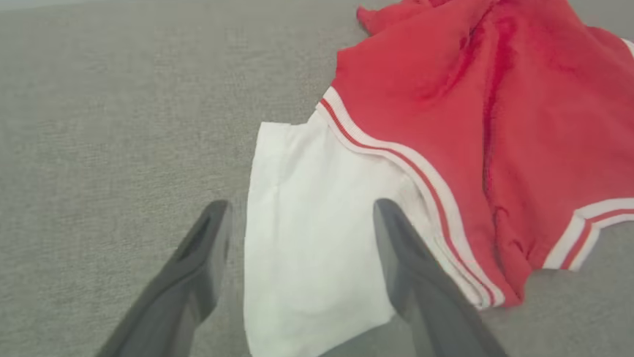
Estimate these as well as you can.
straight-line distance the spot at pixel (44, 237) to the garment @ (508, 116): 269 millimetres.
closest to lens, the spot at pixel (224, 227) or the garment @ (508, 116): The spot at pixel (224, 227).
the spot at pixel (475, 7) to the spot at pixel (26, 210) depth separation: 90 millimetres.
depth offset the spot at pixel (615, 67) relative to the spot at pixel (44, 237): 86 millimetres.
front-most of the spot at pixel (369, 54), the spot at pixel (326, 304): The spot at pixel (326, 304).
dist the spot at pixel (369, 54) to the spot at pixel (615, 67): 192 millimetres.
